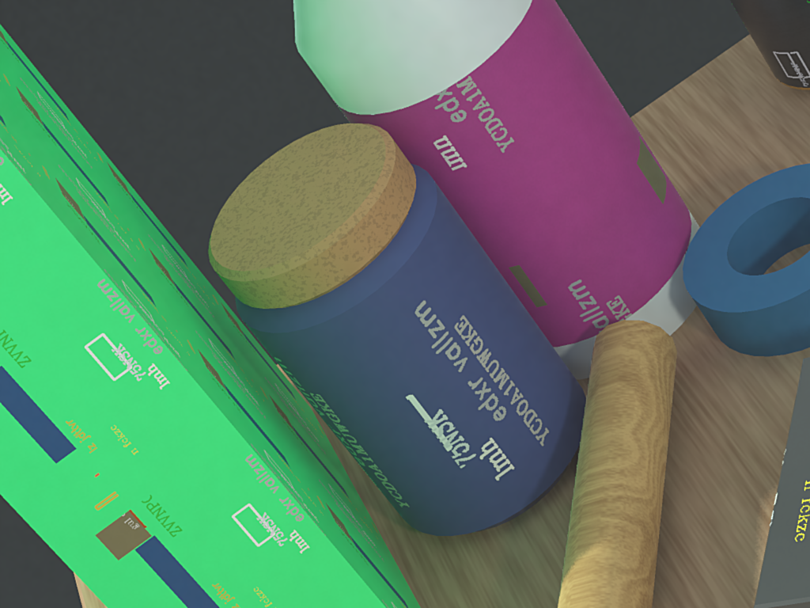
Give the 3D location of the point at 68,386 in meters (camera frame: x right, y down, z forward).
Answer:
(-0.079, 0.019, 0.559)

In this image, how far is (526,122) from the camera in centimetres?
67.5

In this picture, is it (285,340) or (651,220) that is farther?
(651,220)

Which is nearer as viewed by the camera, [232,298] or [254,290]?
[254,290]

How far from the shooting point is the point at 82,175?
0.64 meters

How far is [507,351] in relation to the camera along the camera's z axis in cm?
67.5

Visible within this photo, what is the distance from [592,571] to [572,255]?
0.368 ft

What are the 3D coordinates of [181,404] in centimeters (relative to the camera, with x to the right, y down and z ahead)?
(-5.4, 2.4, 57.0)

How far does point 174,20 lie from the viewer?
262.6 centimetres

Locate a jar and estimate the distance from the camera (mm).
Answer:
[399,330], 652 mm

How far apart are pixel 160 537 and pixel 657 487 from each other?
14.8cm

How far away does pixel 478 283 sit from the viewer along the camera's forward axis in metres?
0.67

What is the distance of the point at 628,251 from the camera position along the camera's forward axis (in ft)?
2.31

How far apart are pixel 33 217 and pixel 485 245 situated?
0.639 ft

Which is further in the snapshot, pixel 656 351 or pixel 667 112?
pixel 667 112

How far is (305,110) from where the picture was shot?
90.96 inches

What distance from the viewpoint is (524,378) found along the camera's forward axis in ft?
2.23

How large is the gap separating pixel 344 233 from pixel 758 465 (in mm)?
133
